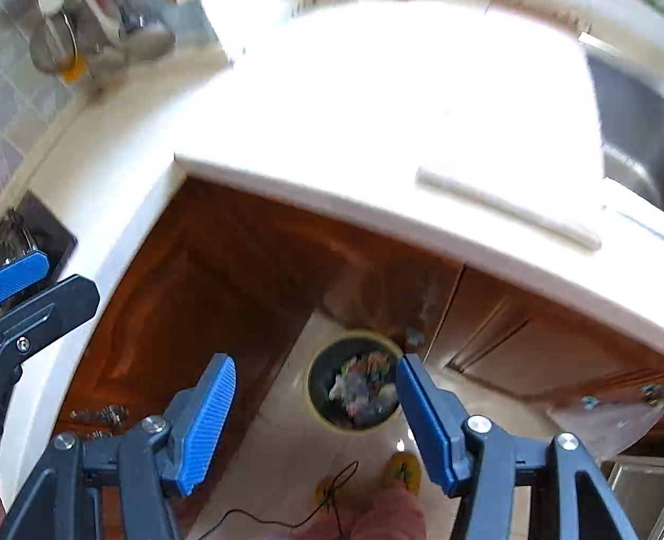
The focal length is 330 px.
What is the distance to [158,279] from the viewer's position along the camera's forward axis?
1.364 ft

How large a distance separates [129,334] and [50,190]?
0.351 metres

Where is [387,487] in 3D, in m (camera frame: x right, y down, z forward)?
(0.162, 0.600, 0.752)

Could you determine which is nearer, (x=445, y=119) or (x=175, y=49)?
(x=445, y=119)

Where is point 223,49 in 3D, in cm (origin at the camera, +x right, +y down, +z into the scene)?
(-15.7, -33.0, 38.6)

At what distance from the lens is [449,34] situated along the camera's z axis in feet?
1.147

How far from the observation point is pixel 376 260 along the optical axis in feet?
1.167

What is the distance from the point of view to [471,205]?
0.232 metres

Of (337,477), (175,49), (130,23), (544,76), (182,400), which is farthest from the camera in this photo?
(337,477)

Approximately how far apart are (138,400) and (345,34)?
66.0 centimetres

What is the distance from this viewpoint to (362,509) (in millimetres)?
739

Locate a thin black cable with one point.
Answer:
(261, 521)

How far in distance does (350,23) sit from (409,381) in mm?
525

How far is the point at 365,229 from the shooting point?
0.991 ft

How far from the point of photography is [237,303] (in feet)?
2.060

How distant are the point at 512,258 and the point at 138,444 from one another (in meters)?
0.242

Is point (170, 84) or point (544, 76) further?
point (170, 84)

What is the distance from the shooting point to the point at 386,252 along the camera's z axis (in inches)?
12.78

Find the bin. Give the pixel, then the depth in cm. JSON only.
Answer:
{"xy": [357, 382], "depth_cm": 84.2}
